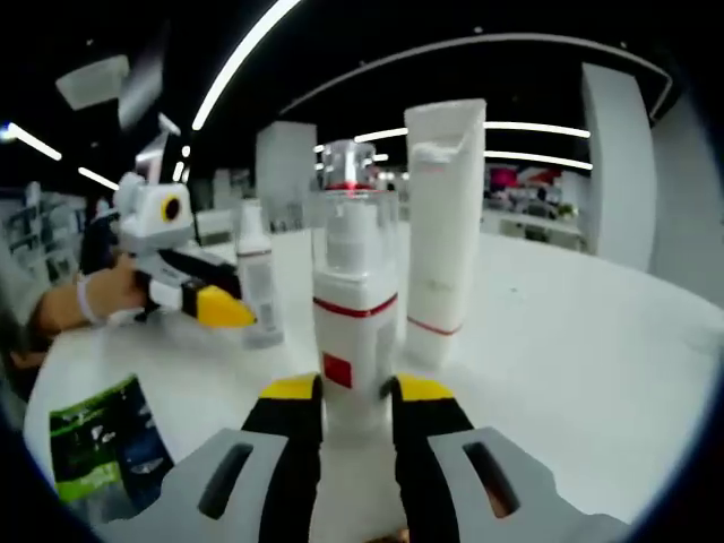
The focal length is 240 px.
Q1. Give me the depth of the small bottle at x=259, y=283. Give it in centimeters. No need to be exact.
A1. About 17 cm

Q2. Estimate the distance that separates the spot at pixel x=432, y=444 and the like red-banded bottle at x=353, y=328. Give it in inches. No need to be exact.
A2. About 2 in

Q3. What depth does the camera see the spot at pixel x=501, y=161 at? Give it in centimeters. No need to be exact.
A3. About 380 cm

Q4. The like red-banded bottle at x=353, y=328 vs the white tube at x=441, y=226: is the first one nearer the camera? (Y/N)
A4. Y

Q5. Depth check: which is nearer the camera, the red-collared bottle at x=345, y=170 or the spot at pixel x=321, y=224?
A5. The spot at pixel x=321, y=224

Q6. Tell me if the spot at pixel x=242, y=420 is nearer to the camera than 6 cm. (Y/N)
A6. N

